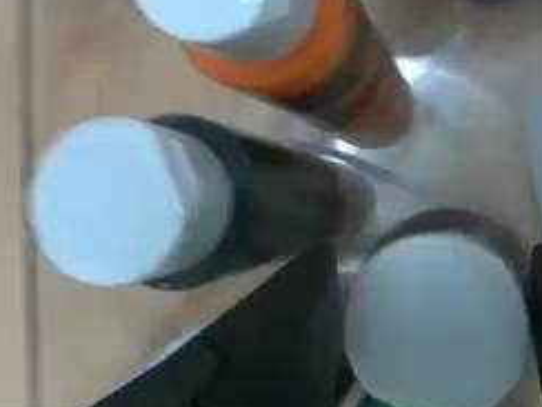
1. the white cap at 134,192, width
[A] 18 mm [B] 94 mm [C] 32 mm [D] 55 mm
[C] 32 mm
